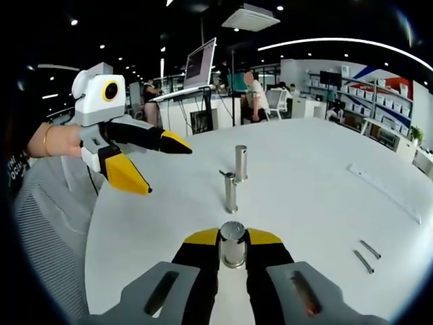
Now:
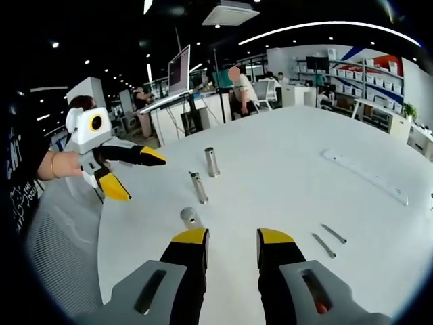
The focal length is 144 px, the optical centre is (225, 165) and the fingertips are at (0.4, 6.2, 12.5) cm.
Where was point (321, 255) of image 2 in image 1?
[361, 271]
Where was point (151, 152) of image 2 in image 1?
[174, 136]
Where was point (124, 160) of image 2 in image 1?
[136, 144]
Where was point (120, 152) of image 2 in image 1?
[133, 132]
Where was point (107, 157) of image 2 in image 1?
[114, 137]
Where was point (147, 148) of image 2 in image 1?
[169, 132]
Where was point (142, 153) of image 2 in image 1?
[163, 136]
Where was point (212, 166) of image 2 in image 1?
[241, 169]
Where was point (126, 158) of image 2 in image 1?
[140, 142]
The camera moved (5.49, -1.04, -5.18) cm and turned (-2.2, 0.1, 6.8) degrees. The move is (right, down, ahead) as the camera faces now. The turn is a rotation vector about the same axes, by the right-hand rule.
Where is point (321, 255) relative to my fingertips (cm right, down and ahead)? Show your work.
Same point in image 1: (361, 271)
Lens distortion: too large to triangulate
Depth: about 13.1 cm
Right of the camera: about 12.8 cm
Down from the camera: about 12.0 cm
Offset = (right, down, depth) - fingertips = (12.8, 12.0, 13.1) - (0.4, 6.2, 12.5) = (12.4, 5.8, 0.6) cm
Would closing now pinch that exact spot? no
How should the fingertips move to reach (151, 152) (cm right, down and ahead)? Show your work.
Same point in image 1: (174, 136)
Lens distortion: too large to triangulate
Depth: about 20.9 cm
Right of the camera: about -12.0 cm
Down from the camera: about -2.2 cm
Offset = (right, down, depth) - fingertips = (-12.0, -2.2, 20.9) - (0.4, 6.2, 12.5) = (-12.4, -8.4, 8.4) cm
Would closing now pinch that exact spot? no
